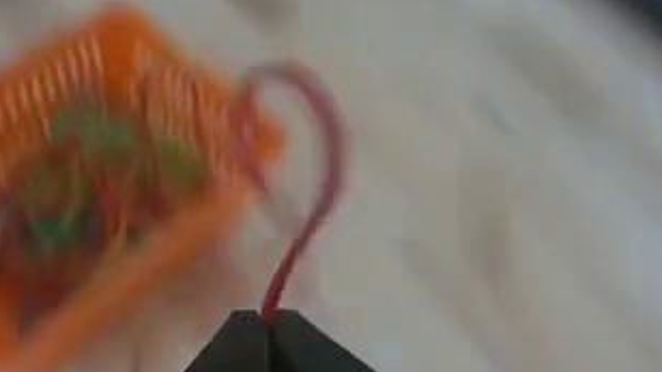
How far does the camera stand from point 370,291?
323 mm

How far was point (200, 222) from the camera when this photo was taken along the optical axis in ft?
0.917

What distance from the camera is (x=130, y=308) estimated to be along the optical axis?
29.1 centimetres

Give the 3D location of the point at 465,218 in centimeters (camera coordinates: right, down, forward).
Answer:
(6.3, 1.6, 35.8)

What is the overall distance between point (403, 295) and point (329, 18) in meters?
0.180

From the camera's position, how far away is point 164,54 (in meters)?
0.309

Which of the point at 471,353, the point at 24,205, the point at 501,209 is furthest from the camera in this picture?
the point at 501,209

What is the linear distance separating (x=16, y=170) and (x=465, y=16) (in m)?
0.281

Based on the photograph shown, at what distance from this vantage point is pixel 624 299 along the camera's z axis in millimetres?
350

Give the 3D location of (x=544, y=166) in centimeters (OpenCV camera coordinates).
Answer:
(10.8, -0.9, 38.8)

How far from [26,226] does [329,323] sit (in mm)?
140

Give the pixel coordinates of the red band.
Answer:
(276,291)

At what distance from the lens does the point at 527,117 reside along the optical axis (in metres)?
0.406

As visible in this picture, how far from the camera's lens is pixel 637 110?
1.397 ft

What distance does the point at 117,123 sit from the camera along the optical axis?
31.5 cm

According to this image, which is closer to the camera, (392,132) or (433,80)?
(392,132)

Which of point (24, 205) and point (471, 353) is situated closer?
point (24, 205)

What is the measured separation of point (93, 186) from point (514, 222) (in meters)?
0.205

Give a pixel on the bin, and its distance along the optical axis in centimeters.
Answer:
(35, 179), 29.6 centimeters
